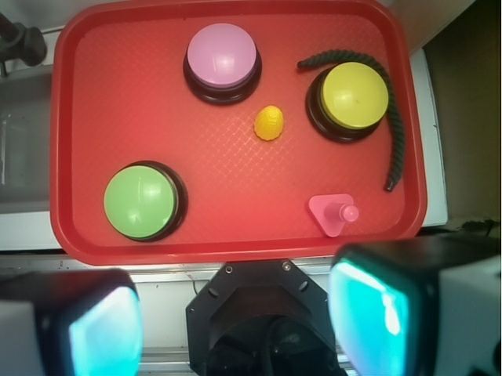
[request] I want to know how far the pink button located at (222,50) is from the camera. Answer in cm. Reply in plain English.
[reply] Estimated at 25.8 cm.
[request] Let's figure out how wide the pink button located at (222,50) is. Answer in cm. Reply in plain English.
[reply] It measures about 7.0 cm.
[request] Give me the depth of the red tray located at (126,109). Answer in cm. Reply in plain English.
[reply] That's 28.9 cm.
